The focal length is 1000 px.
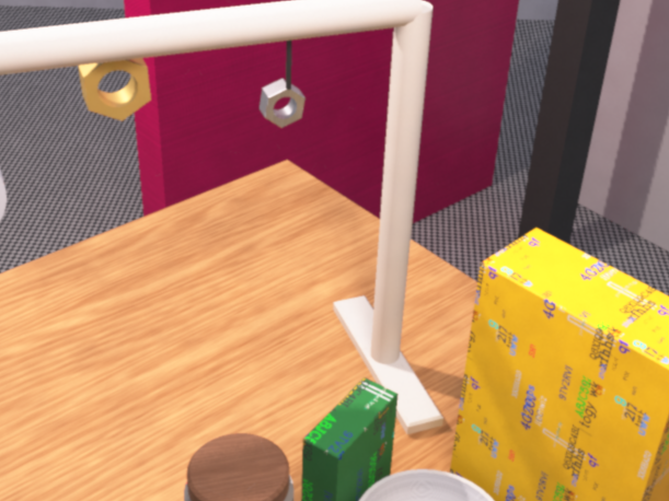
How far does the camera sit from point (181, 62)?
1.56 meters

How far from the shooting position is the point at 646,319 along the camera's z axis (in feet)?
1.87

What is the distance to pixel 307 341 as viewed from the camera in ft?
2.79

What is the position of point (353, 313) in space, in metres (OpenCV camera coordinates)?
(0.016, 0.055, 0.863)

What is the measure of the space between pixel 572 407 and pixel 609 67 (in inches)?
63.18

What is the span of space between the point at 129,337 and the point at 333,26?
0.36 meters

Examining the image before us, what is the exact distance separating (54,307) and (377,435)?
348 millimetres

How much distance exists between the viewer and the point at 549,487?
0.65m

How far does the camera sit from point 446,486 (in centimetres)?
69.7

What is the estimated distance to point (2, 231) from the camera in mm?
2113

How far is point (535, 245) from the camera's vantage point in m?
0.63

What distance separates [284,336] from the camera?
85.4 cm

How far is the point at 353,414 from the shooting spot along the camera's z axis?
0.66 meters

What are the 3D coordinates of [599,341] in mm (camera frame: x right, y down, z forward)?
(150, 52, 565)

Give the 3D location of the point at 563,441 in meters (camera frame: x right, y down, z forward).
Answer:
(0.142, 0.119, 0.619)

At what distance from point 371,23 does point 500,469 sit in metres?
0.31
